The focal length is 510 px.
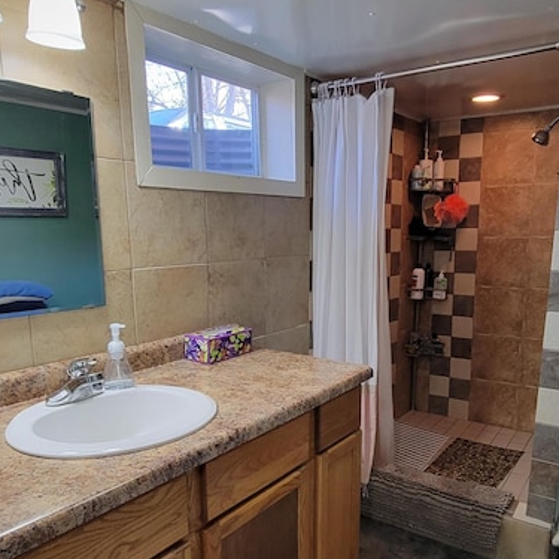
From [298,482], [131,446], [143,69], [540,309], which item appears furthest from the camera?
[540,309]

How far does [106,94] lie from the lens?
1582mm

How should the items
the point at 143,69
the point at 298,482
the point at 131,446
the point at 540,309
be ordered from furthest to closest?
the point at 540,309 > the point at 143,69 > the point at 298,482 > the point at 131,446

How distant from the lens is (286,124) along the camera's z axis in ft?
7.43

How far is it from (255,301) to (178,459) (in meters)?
1.12

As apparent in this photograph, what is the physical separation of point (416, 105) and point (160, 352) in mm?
2069

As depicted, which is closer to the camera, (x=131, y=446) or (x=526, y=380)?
(x=131, y=446)

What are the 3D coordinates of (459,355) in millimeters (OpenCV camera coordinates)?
(1175, 499, 3185)

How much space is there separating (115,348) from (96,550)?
24.3 inches

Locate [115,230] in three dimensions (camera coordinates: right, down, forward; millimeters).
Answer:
(-493, -142, 1604)

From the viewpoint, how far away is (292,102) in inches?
88.4

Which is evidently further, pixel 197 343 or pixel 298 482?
pixel 197 343

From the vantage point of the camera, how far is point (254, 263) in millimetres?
2068

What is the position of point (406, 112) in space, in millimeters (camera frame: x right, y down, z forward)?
(739, -952, 2982)

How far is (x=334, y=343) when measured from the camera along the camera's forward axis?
2.28 metres

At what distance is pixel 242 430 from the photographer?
1.15 meters

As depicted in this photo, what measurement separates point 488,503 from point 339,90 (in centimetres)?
184

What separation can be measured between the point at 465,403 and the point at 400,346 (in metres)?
0.58

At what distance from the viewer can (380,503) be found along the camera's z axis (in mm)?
2206

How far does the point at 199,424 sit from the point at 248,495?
0.78 ft

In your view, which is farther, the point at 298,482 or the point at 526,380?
the point at 526,380

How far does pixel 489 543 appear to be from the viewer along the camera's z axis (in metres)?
1.89

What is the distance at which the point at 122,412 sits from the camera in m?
1.40
